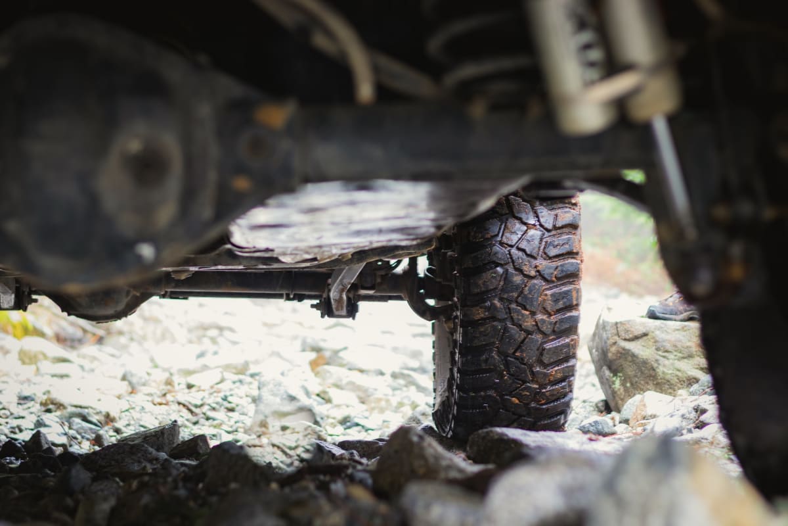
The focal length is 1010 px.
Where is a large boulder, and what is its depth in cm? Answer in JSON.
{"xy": [643, 356], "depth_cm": 301.5}
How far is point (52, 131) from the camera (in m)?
1.235
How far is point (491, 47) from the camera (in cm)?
125.3
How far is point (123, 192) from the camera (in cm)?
124.9
